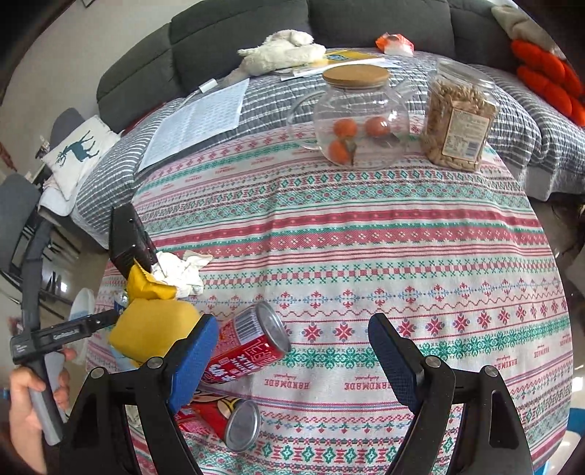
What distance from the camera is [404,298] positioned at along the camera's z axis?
0.186 metres

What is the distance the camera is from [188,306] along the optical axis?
16.9 cm

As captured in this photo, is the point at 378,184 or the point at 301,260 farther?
the point at 378,184

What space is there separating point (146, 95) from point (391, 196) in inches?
42.28

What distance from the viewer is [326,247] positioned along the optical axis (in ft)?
0.761

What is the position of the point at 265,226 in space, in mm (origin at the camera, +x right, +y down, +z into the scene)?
(-35, -37, 271)

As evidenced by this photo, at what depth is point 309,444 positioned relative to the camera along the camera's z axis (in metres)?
0.141

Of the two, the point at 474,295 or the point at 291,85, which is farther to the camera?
the point at 291,85

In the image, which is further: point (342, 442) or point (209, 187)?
point (209, 187)

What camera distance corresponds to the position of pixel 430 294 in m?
0.180

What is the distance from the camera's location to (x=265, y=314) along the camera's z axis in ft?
0.563

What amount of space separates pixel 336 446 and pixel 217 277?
0.717 ft

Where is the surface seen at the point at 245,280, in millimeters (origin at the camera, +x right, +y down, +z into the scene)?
(-53, 25, 242)

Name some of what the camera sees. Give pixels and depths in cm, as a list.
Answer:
- red can (252, 340): 15.7 cm
- snack jar (457, 124): 18.5 cm
- wrapper (146, 285): 17.6 cm

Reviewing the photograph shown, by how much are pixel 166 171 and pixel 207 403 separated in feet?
1.487

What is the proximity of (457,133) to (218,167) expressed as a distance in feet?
1.245

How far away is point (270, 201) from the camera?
0.287 metres

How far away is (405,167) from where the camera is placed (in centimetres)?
26.0
